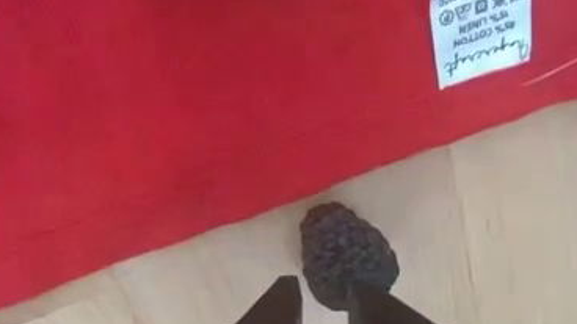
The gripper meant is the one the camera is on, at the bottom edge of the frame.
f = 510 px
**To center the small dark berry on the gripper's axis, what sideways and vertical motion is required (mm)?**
6 mm right and 6 mm up.

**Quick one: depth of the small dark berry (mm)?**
Around 123 mm.

